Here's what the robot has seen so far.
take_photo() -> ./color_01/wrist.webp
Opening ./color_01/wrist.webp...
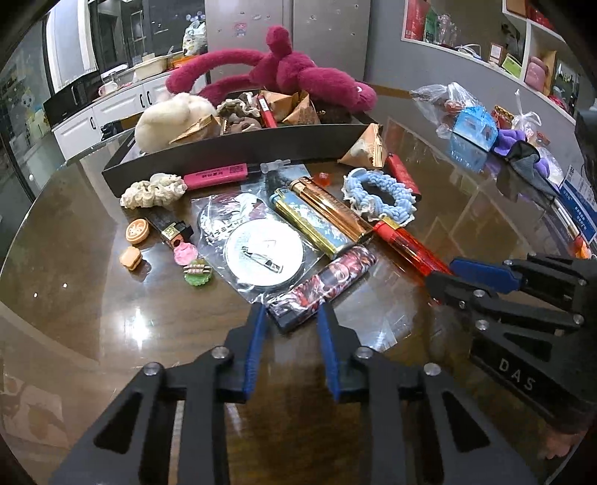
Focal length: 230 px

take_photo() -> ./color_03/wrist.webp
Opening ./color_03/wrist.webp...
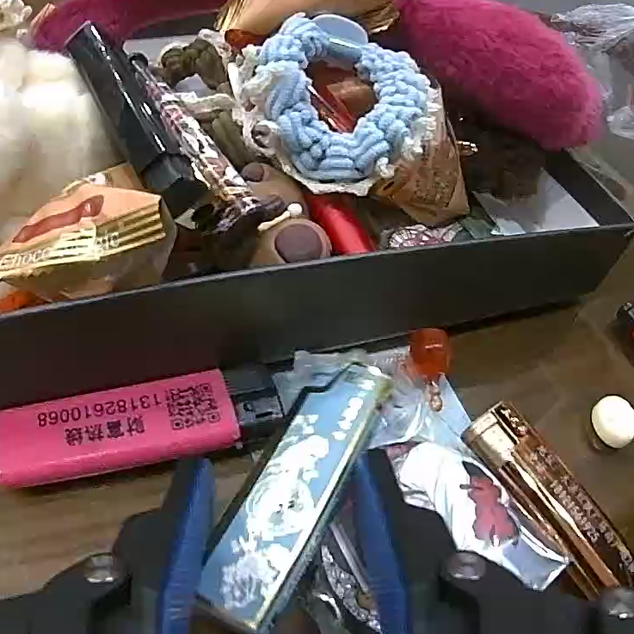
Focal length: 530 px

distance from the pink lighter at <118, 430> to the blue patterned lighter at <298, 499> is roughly 4.9 centimeters
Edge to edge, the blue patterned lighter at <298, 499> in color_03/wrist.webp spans 1.9 centimeters.
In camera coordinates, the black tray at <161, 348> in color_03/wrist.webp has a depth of 13.2 centimeters.
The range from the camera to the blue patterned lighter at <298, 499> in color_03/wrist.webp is 11.8 centimeters.
